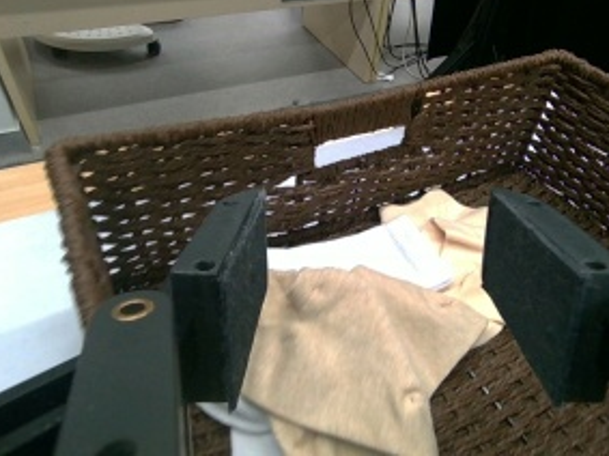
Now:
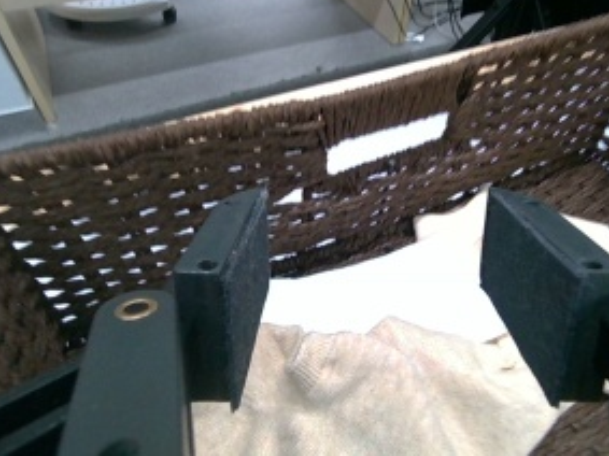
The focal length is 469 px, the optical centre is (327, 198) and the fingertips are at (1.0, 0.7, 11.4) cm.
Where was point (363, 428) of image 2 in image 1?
[341, 330]
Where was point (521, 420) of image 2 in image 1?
[453, 337]
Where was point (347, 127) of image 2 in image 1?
[330, 131]
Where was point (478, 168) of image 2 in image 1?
[428, 170]
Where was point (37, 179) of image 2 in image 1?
[116, 153]
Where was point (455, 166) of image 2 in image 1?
[410, 167]
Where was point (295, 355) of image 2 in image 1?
[293, 283]
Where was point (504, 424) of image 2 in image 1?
[441, 339]
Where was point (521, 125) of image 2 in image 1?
[461, 138]
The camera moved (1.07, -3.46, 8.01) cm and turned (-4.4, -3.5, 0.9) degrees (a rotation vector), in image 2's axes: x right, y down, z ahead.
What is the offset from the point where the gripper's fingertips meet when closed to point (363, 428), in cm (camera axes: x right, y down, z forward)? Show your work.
Same point in image 1: (341, 330)
Lens distortion: small
Corrected for the turn = (341, 330) rotated by (4.4, 3.5, -0.9) degrees = (371, 292)
Disparity in y = 292 - 428 = -136 px
Pixels from centre = 292 - 198 = 94 px
Depth = (focal length * move down - pixels from centre * move ahead) / disparity = (469 * (-3.46) - 94 * 8.01) / (-136) = (-1622.74 - 752.94) / (-136) = -2375.68 / (-136) = 17.5 cm
Right of the camera = (x - centre x) * depth / focal length = (363 - 327) * 17.5 / 469 = 1.3 cm
Down from the camera = (y - centre y) * depth / focal length = (428 - 198) * 17.5 / 469 = 8.6 cm
Offset = (right, down, depth) - fingertips = (1.3, 8.6, 17.5) - (1.0, 0.7, 11.4) = (0.3, 7.9, 6.1) cm
Is that point where the fingertips would close? no
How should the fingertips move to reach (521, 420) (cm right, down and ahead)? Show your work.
Same point in image 1: (453, 337)
Lens distortion: small
Corrected for the turn = (453, 337) rotated by (4.4, 3.5, -0.9) degrees = (483, 299)
Disparity in y = 299 - 420 = -121 px
Pixels from centre = 299 - 198 = 101 px
Depth = (focal length * move down - pixels from centre * move ahead) / disparity = (469 * (-3.46) - 101 * 8.01) / (-121) = (-1622.74 - 809.01) / (-121) = -2431.75 / (-121) = 20.1 cm
Right of the camera = (x - centre x) * depth / focal length = (521 - 327) * 20.1 / 469 = 8.3 cm
Down from the camera = (y - centre y) * depth / focal length = (420 - 198) * 20.1 / 469 = 9.5 cm
Offset = (right, down, depth) - fingertips = (8.3, 9.5, 20.1) - (1.0, 0.7, 11.4) = (7.3, 8.8, 8.7) cm
Is that point where the fingertips would close? no
